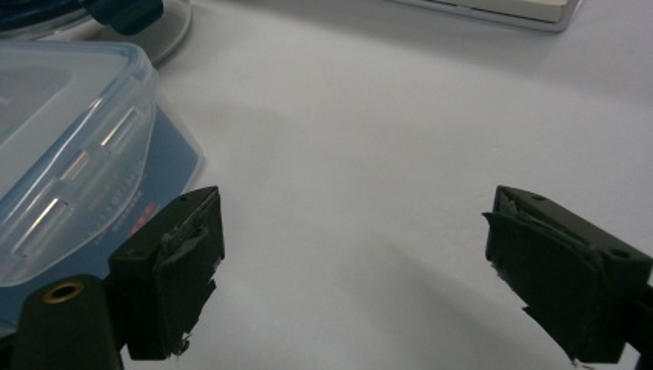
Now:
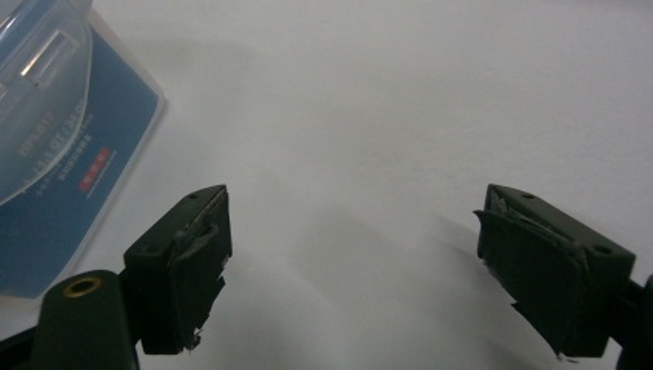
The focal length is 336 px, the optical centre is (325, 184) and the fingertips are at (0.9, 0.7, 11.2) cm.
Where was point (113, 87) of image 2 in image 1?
[165, 149]
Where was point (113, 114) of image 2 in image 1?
[161, 173]
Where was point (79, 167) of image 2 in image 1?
[129, 219]
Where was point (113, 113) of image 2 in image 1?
[162, 171]
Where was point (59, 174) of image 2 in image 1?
[113, 226]
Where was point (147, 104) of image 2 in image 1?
[188, 162]
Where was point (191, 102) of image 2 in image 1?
[227, 160]
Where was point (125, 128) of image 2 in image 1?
[169, 184]
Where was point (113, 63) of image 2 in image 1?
[167, 130]
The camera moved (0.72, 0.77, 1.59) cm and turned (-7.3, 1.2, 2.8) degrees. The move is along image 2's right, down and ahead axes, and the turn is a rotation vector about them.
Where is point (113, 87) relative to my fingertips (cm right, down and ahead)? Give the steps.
In image 1: (165, 149)
Lens distortion: small
Without the rotation = (165, 149) rotated by (7.3, -1.2, -2.8) degrees = (150, 113)
Shift in x = 150 - 113 = 37 px
Pixels from centre = 150 - 325 = -175 px
Depth = (focal length * move right - pixels from centre * move ahead) / shift = (336 * 0.72 - (-175) * 1.59) / 37 = (241.92 - (-278.25)) / 37 = 520.17 / 37 = 14.1 cm
Right of the camera = (x - centre x) * depth / focal length = (113 - 325) * 14.1 / 336 = -8.9 cm
Down from the camera = (y - centre y) * depth / focal length = (87 - 184) * 14.1 / 336 = -4.1 cm
From the fingertips = (right, down, depth) - fingertips = (-8.9, -4.1, 14.1) - (0.9, 0.7, 11.2) = (-9.8, -4.8, 2.9) cm
Between the fingers? no
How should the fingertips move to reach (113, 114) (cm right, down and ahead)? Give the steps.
In image 1: (161, 173)
Lens distortion: small
Without the rotation = (161, 173) rotated by (7.3, -1.2, -2.8) degrees = (149, 138)
Shift in x = 149 - 113 = 36 px
Pixels from centre = 149 - 325 = -176 px
Depth = (focal length * move right - pixels from centre * move ahead) / shift = (336 * 0.72 - (-176) * 1.59) / 36 = (241.92 - (-279.84)) / 36 = 521.76 / 36 = 14.5 cm
Right of the camera: about -9.3 cm
Down from the camera: about -3.0 cm
From the fingertips = (right, down, depth) - fingertips = (-9.3, -3.0, 14.5) - (0.9, 0.7, 11.2) = (-10.2, -3.7, 3.3) cm
Between the fingers? no
